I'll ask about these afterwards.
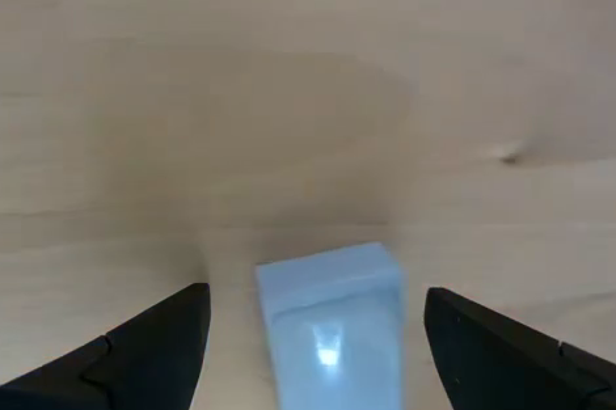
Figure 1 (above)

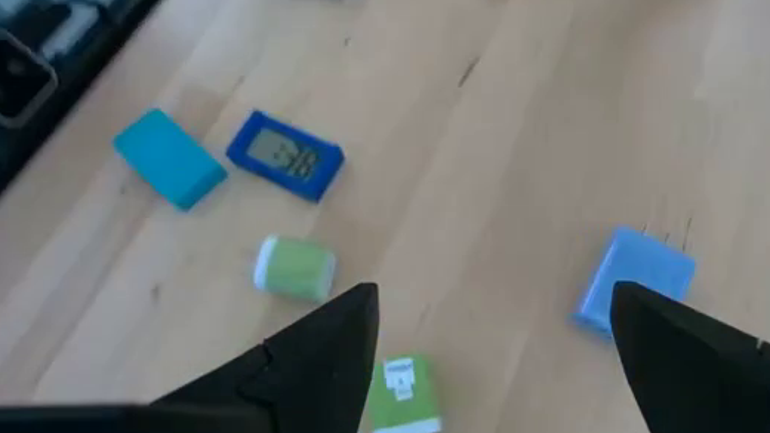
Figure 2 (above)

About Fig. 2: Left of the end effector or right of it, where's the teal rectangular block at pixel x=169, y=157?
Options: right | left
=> left
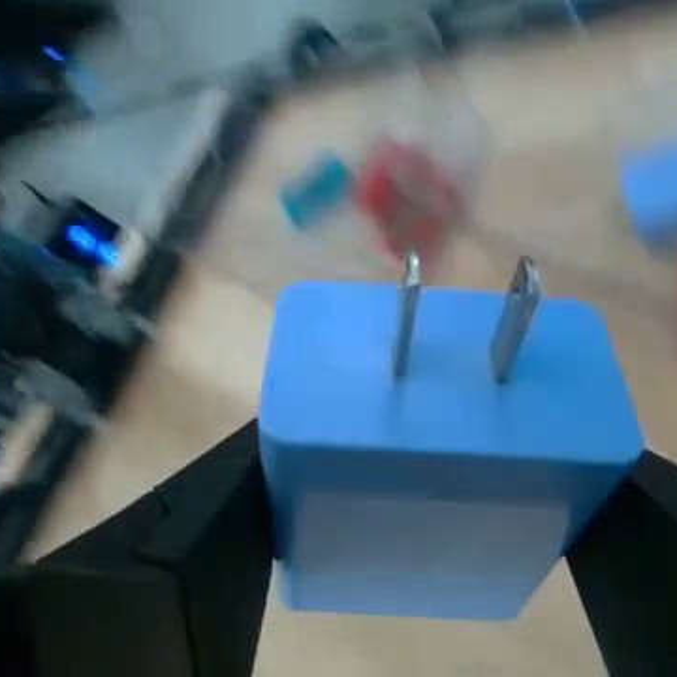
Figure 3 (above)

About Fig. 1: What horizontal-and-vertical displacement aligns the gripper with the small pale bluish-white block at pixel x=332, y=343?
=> right 4 millimeters, down 7 millimeters
